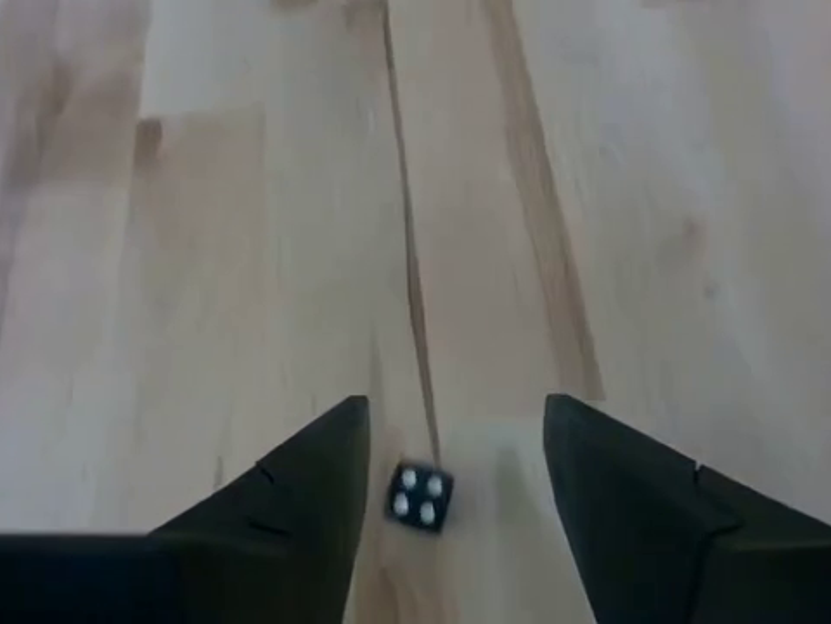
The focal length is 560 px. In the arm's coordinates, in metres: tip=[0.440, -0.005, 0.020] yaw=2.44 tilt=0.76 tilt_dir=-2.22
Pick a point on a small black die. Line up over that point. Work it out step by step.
Small black die: at (423, 486)
Where the gripper would land: (458, 446)
Offset right in the image ≈ -0.009 m
Offset up in the image ≈ -0.009 m
Image right, in the arm's axes = (cos(yaw), sin(yaw)) = (cos(2.44), sin(2.44)) = (-0.764, 0.645)
Image up, in the arm's axes = (-sin(yaw), cos(yaw)) = (-0.645, -0.764)
Move = offset right * image right + offset up * image up = -0.009 * (-0.764, 0.645) + (-0.009) * (-0.645, -0.764) = (0.013, 0.001) m
Goal = tip + move = (0.440, -0.005) + (0.013, 0.001) = (0.453, -0.004) m
Distance to move = sqrt(0.013^2 + 0.001^2) = 0.013 m
Lined up before the move (within 0.02 m)? 0.013 < 0.02, so yes
